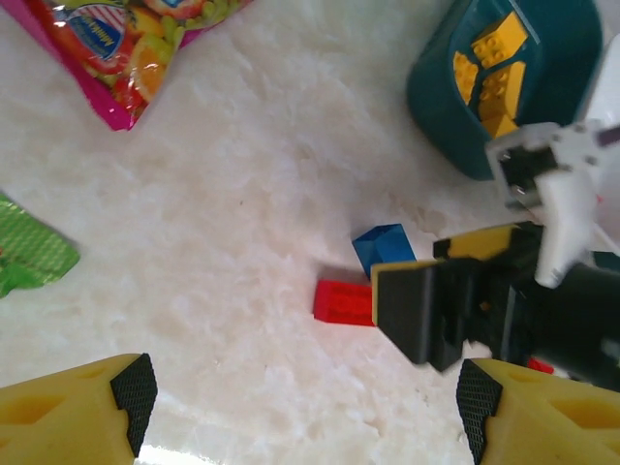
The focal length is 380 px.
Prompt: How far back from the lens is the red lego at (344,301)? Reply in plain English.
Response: From where the picture was taken, the red lego at (344,301) is about 294mm away.

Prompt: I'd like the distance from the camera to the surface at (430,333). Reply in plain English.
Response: The distance from the camera to the surface at (430,333) comes out to 200mm.

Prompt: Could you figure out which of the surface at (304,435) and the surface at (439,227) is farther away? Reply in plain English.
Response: Given the surface at (304,435) and the surface at (439,227), the farther one from the lens is the surface at (439,227).

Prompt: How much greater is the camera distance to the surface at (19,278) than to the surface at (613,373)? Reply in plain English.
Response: The front-to-back separation from the surface at (613,373) back to the surface at (19,278) is 45mm.

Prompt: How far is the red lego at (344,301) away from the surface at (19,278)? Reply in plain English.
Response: The actual distance between the red lego at (344,301) and the surface at (19,278) is close to 209mm.

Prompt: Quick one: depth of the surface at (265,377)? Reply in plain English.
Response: The camera is separated from the surface at (265,377) by 286mm.

